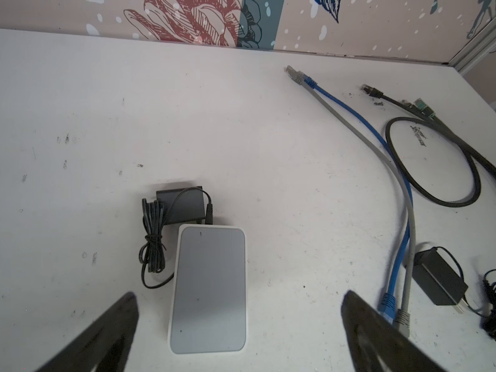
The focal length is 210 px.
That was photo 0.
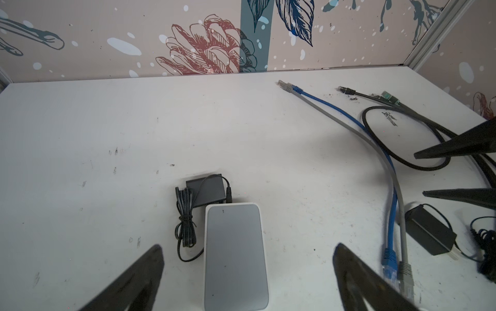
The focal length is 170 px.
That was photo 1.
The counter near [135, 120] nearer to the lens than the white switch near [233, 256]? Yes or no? No.
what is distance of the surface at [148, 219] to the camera 23.3 centimeters.
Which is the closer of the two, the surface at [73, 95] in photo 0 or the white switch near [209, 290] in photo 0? The white switch near [209, 290] in photo 0.
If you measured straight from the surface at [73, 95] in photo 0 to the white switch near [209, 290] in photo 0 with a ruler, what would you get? 31.7 centimeters.
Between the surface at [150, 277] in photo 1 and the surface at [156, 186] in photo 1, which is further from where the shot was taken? The surface at [156, 186] in photo 1.
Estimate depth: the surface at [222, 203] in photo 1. 23.6 centimeters.
